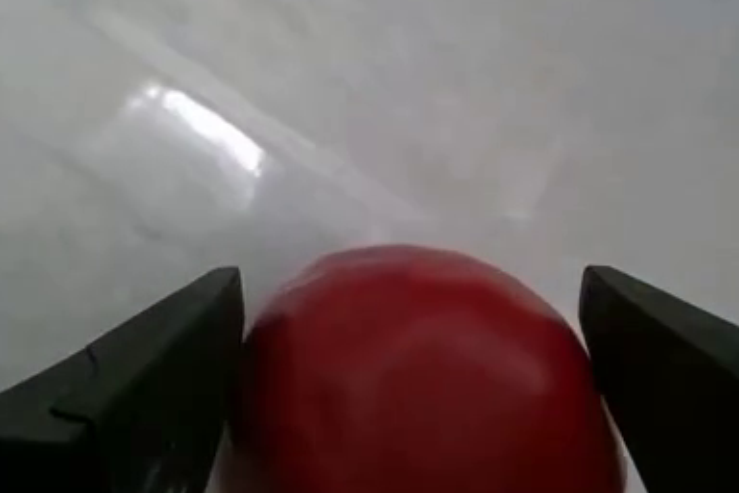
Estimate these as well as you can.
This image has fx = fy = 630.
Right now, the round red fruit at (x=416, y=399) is 25 millimetres from the gripper tips.
